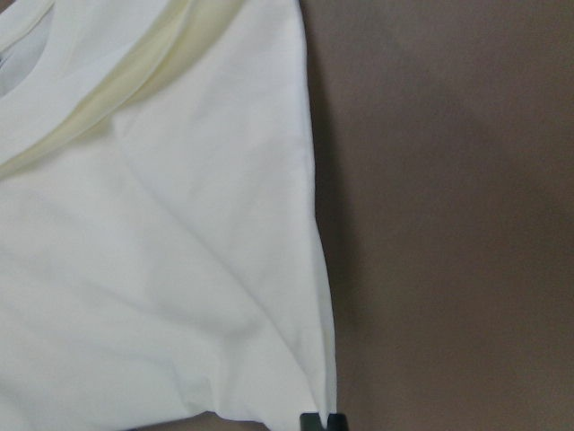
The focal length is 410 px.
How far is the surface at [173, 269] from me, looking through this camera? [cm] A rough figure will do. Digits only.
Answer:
26
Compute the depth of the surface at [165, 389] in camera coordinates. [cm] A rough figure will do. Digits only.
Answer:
26
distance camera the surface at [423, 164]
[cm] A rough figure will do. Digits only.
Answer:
23
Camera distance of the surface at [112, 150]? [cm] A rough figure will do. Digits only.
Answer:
28
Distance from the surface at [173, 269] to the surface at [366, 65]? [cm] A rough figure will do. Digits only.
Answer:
17
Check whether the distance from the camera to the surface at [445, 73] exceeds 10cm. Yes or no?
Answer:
yes
